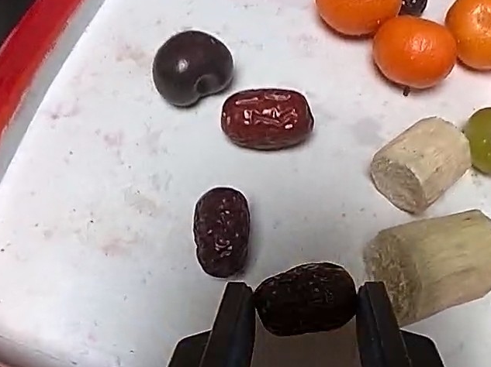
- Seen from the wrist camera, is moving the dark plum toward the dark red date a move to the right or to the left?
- right
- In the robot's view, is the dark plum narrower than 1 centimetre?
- no
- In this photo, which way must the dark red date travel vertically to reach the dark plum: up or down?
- up
